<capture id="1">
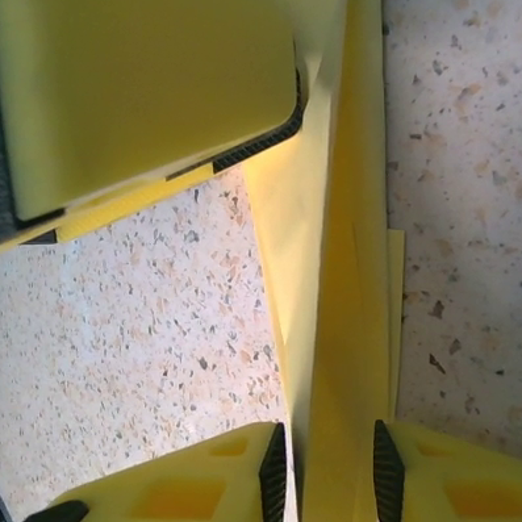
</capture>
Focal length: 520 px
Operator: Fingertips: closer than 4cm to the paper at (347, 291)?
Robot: yes
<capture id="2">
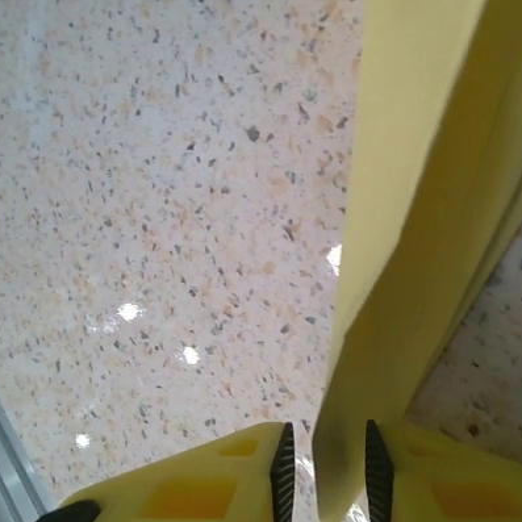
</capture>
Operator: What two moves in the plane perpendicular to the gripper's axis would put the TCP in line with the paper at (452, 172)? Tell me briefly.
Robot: Just 2.0cm right and 4.8cm up.
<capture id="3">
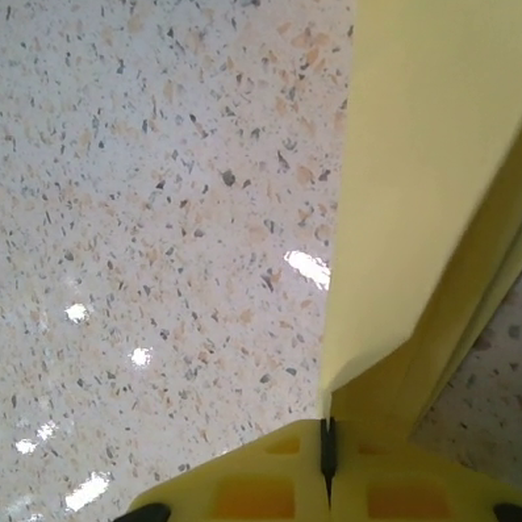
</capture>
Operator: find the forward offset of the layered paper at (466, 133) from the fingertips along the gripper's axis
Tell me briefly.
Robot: 0.9cm ahead.
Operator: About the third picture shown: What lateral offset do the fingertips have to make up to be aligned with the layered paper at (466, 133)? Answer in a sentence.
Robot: It's 2.0cm right.
